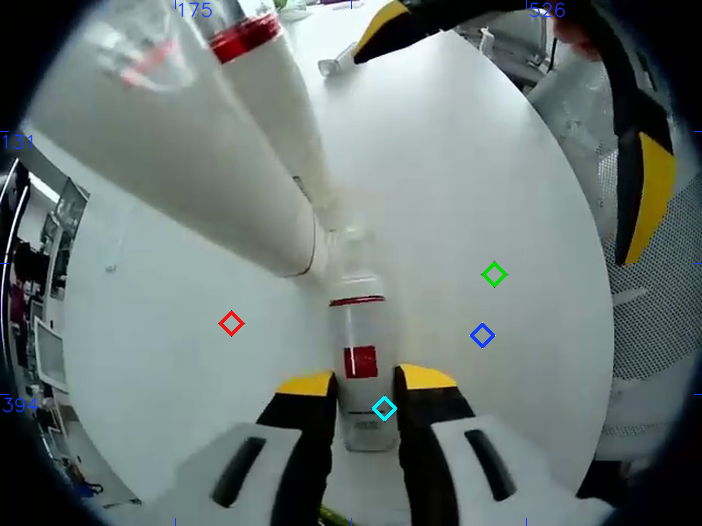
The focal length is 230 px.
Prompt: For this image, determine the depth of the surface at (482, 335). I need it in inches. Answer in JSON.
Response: {"value_in": 4.7}

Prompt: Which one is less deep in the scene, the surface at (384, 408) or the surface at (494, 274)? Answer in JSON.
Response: {"value": "surface at (384, 408)"}

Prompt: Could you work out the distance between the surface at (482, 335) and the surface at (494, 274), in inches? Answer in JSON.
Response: {"value_in": 1.6}

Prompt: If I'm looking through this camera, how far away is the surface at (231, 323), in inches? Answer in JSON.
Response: {"value_in": 5.7}

